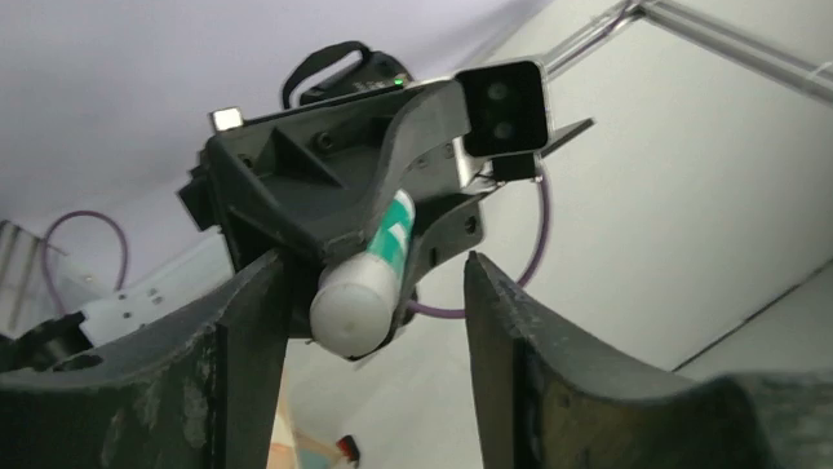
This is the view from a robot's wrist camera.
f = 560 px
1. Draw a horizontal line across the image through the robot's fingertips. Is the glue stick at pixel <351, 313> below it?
Yes.
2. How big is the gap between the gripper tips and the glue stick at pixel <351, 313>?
3 centimetres.
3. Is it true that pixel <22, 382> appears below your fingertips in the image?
Yes.
